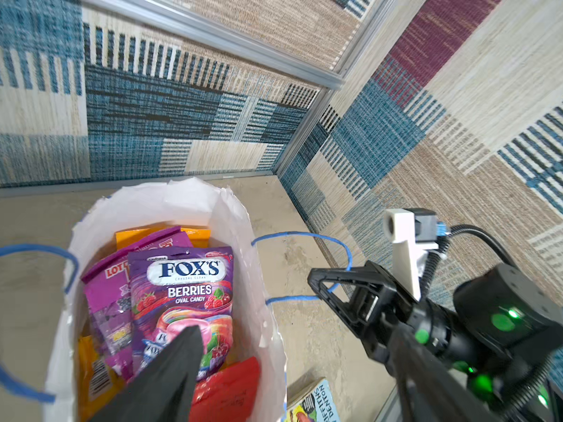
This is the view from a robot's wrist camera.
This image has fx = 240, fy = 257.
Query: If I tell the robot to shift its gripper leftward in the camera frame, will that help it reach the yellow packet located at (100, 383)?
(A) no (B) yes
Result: B
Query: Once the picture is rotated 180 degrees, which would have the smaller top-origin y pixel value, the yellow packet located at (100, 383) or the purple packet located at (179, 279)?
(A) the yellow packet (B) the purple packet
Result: A
